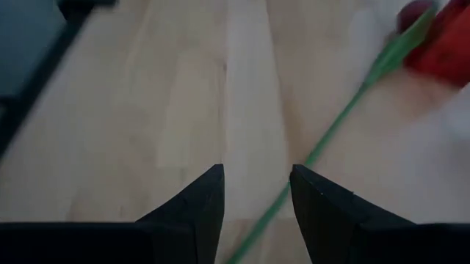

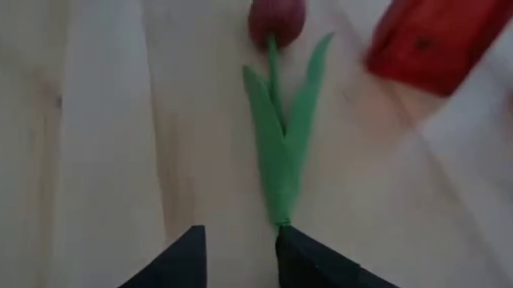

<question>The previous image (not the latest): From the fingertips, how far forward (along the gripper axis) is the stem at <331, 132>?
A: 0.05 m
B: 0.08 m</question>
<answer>B</answer>
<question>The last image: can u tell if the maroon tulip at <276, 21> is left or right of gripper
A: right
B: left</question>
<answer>A</answer>
